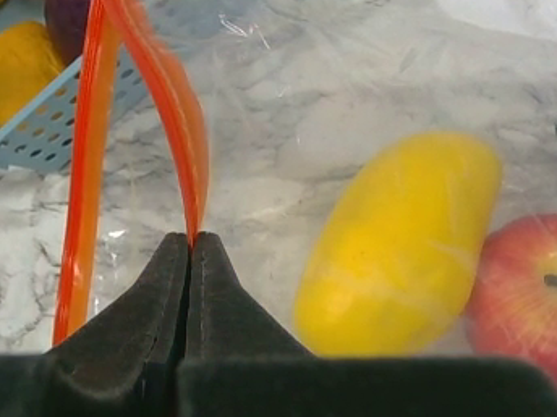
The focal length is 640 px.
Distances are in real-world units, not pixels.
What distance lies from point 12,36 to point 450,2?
26.1 centimetres

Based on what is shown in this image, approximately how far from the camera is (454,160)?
27.1 centimetres

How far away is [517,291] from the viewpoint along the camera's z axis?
10.11 inches

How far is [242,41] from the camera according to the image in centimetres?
38.9

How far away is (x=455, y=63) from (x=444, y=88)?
0.049ft

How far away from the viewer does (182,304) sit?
101 mm

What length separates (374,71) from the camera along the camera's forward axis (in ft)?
1.197

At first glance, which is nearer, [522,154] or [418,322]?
[418,322]

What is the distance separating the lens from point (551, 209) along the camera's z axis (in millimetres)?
333

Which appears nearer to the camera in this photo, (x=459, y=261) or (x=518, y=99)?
(x=459, y=261)

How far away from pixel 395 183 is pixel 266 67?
151 millimetres

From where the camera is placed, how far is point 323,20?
1.238 feet

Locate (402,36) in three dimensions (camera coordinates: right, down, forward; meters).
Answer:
(0.070, -0.099, 0.363)

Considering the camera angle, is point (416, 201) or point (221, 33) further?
point (221, 33)

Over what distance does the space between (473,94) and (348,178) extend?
8.1cm

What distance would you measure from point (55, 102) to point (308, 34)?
15.3 centimetres

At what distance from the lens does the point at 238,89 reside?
15.18 inches

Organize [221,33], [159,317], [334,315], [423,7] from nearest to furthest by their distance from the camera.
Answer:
[159,317]
[334,315]
[423,7]
[221,33]

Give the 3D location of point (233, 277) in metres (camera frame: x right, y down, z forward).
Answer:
(-0.008, 0.012, 0.113)

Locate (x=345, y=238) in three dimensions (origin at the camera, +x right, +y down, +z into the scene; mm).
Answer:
(26, 11, 256)

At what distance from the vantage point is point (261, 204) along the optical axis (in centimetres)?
37.3

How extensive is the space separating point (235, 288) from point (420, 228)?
16.0cm

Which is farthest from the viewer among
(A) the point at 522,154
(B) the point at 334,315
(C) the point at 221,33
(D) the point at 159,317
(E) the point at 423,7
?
(C) the point at 221,33
